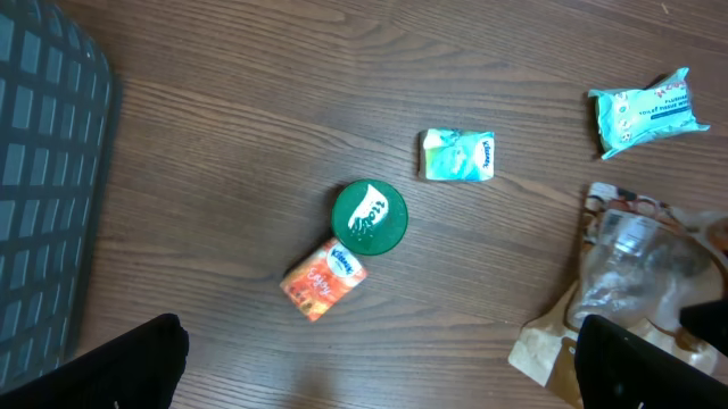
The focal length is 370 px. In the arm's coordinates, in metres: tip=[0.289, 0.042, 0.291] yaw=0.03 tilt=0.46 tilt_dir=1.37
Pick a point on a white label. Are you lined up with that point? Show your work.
White label: pixel (342, 261)
Spot straight below the gripper: (332, 237)
Error right in the picture ≈ 0.010 m
Error up in the picture ≈ -0.023 m
Picture right, in the arm's axes = (cos(yaw), sin(yaw)) = (cos(0.03), sin(0.03)) = (1.000, 0.030)
Picture up, in the arm's axes = (-sin(yaw), cos(yaw)) = (-0.030, 1.000)
Move = error right · picture right + error up · picture up = 0.010 · (1.000, 0.030) + (-0.023) · (-0.030, 1.000) = (0.011, -0.023) m
Goal = tip + move = (0.289, 0.042) + (0.011, -0.023) = (0.300, 0.019) m
Distance to move = √(0.011² + (-0.023)²) = 0.025 m
Lined up (within 0.02 m)? 0.025 ≥ 0.02, so no
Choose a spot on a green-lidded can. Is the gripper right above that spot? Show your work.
Green-lidded can: pixel (370, 217)
Spot straight below the gripper: (332, 237)
Error right in the picture ≈ 0.030 m
Error up in the picture ≈ 0.023 m
Picture right, in the arm's axes = (cos(yaw), sin(yaw)) = (cos(0.03), sin(0.03)) = (1.000, 0.030)
Picture up, in the arm's axes = (-sin(yaw), cos(yaw)) = (-0.030, 1.000)
Move = error right · picture right + error up · picture up = 0.030 · (1.000, 0.030) + 0.023 · (-0.030, 1.000) = (0.029, 0.024) m
Goal = tip + move = (0.289, 0.042) + (0.029, 0.024) = (0.318, 0.066) m
Distance to move = √(0.029² + 0.024²) = 0.038 m
Lined up (within 0.02 m)? 0.038 ≥ 0.02, so no
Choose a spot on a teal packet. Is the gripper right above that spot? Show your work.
Teal packet: pixel (643, 115)
Spot straight below the gripper: (332, 237)
Error right in the picture ≈ 0.329 m
Error up in the picture ≈ 0.131 m
Picture right, in the arm's axes = (cos(yaw), sin(yaw)) = (cos(0.03), sin(0.03)) = (1.000, 0.030)
Picture up, in the arm's axes = (-sin(yaw), cos(yaw)) = (-0.030, 1.000)
Move = error right · picture right + error up · picture up = 0.329 · (1.000, 0.030) + 0.131 · (-0.030, 1.000) = (0.325, 0.141) m
Goal = tip + move = (0.289, 0.042) + (0.325, 0.141) = (0.614, 0.183) m
Distance to move = √(0.325² + 0.141²) = 0.354 m
Lined up (within 0.02 m)? 0.354 ≥ 0.02, so no
